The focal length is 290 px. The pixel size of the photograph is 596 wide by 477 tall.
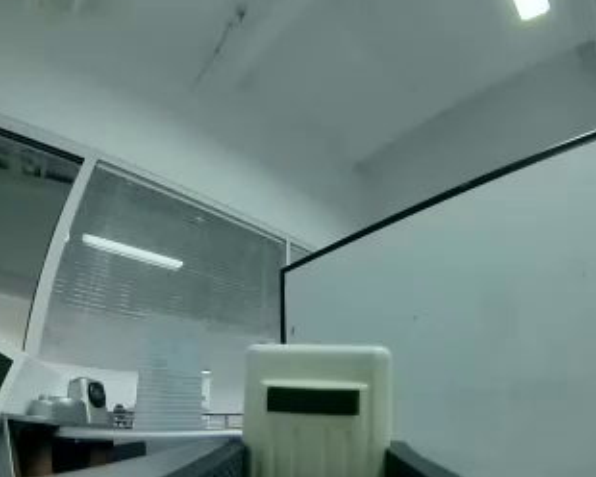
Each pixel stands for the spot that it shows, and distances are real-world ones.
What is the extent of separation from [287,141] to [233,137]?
59.0cm

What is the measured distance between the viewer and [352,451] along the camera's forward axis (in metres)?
0.08

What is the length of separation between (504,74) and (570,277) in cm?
274.4

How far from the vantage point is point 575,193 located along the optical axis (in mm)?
425

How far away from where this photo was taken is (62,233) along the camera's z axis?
1.10 meters

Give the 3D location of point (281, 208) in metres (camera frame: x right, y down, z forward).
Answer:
(-0.119, -0.219, 2.165)

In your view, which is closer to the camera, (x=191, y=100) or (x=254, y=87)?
(x=191, y=100)

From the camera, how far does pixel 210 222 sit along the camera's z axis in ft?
5.58

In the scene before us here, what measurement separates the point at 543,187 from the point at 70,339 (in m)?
1.56

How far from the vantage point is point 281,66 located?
234.0 centimetres

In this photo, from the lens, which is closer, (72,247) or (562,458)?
(562,458)

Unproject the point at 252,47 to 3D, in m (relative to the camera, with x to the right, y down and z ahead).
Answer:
(-0.351, -1.459, 2.119)

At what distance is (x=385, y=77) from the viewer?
243.5 cm

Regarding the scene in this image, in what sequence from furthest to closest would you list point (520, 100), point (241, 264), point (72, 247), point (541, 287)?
1. point (520, 100)
2. point (241, 264)
3. point (72, 247)
4. point (541, 287)

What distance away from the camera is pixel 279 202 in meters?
2.17

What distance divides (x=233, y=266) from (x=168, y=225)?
16.70 inches

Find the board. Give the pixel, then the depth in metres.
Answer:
(571, 356), 0.330 metres

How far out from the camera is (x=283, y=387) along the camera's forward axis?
0.288 feet
